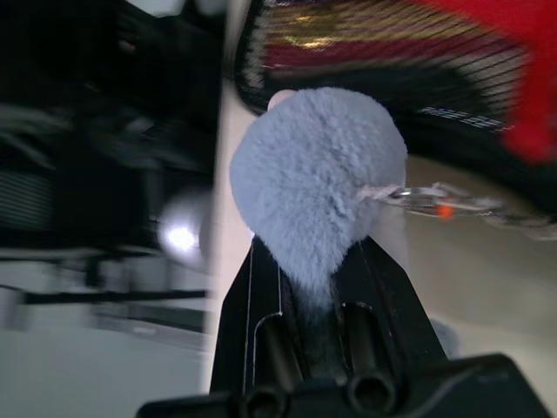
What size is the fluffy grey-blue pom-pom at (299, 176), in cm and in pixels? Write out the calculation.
Physical span ≈ 3.3 cm
Edge pixels: (242, 142), (373, 221)
Apparent span = √((373 − 242)² + (221 − 142)²) = 153 px
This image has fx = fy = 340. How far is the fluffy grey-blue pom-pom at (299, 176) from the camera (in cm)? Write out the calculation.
Depth = focal length × physical span / apparent span = 340 × 3.3 / 153 = 7.3 cm
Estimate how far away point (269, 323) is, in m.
0.062
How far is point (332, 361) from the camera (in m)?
0.065
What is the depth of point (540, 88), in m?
0.118
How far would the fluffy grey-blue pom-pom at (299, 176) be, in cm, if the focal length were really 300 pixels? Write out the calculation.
Depth = focal length × physical span / apparent span = 300 × 3.3 / 153 = 6.5 cm
